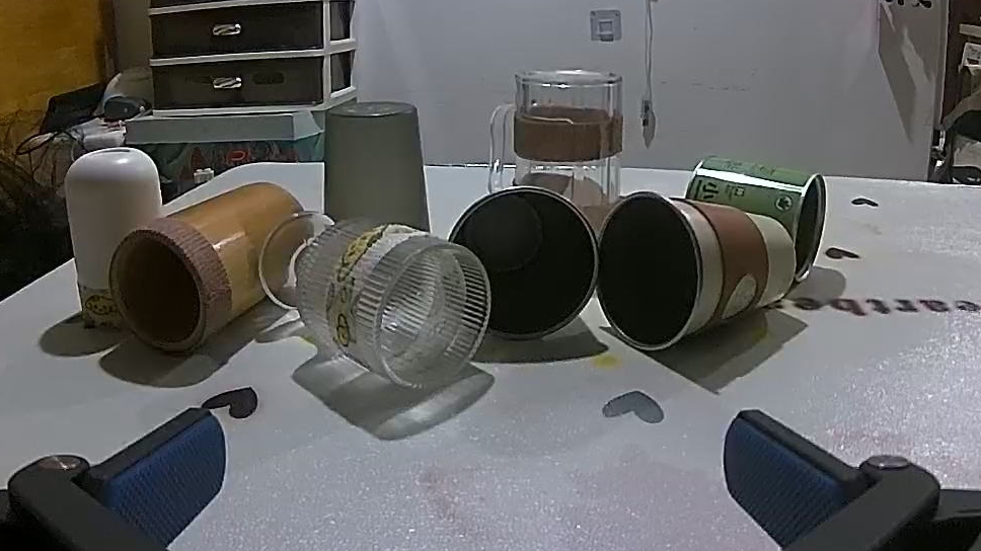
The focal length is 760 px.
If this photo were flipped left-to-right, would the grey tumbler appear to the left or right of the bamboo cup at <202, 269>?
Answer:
Left.
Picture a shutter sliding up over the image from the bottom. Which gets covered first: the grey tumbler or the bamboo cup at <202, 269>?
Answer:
The bamboo cup.
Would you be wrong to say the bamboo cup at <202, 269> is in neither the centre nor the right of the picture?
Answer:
No.
